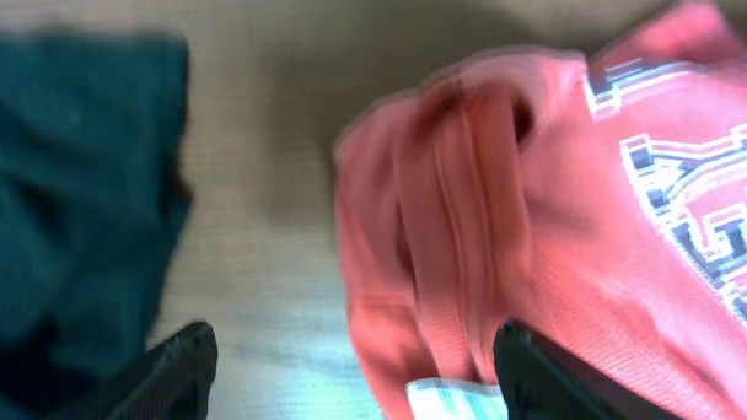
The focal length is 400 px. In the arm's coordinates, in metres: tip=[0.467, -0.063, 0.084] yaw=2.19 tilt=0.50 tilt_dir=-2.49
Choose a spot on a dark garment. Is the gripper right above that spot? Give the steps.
Dark garment: at (74, 199)
Spot straight below the gripper: (358, 279)
Gap right in the picture ≈ -0.127 m
Gap up in the picture ≈ 0.035 m
Picture right, in the arm's axes = (cos(yaw), sin(yaw)) = (cos(2.19), sin(2.19)) = (-0.580, 0.814)
Picture up, in the arm's axes = (-sin(yaw), cos(yaw)) = (-0.814, -0.580)
Move = gap right × picture right + gap up × picture up = -0.127 × (-0.580, 0.814) + 0.035 × (-0.814, -0.580) = (0.045, -0.124) m
New position = tip + move = (0.467, -0.063) + (0.045, -0.124) = (0.512, -0.187) m
Distance to move = √(0.045² + (-0.124)²) = 0.132 m
Lined up (within 0.02 m)? 0.132 ≥ 0.02, so no
